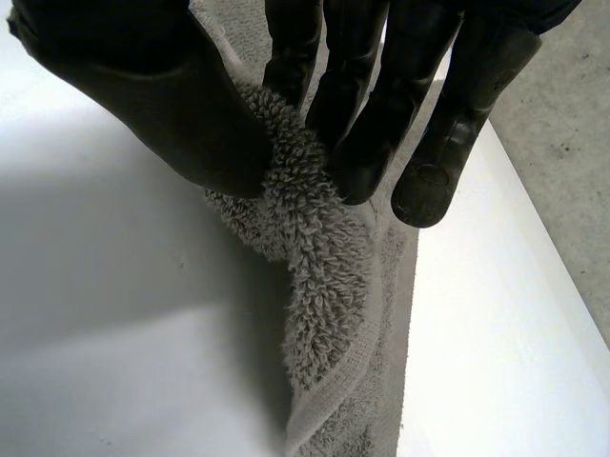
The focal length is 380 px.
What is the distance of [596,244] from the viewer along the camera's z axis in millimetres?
571

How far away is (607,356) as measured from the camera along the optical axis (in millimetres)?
559

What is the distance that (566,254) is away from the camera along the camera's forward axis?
597 mm

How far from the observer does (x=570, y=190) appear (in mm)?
584

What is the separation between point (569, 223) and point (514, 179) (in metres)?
0.109

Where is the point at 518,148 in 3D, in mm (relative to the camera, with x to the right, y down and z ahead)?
(362, -130, 624)

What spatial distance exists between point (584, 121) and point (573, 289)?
0.845 feet

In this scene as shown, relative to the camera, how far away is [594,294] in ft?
1.903

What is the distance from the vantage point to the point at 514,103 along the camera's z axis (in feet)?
2.029

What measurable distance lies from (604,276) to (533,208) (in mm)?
142

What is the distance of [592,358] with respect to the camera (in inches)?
20.48

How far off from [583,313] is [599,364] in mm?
72

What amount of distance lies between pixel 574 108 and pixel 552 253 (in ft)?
0.739

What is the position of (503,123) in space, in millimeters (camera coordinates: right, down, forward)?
(343, -174, 633)

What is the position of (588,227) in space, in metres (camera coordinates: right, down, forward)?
(0.444, 0.003, 0.575)

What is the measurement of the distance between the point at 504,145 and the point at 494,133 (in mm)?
26

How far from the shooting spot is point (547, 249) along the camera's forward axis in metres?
0.569

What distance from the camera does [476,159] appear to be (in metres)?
0.548
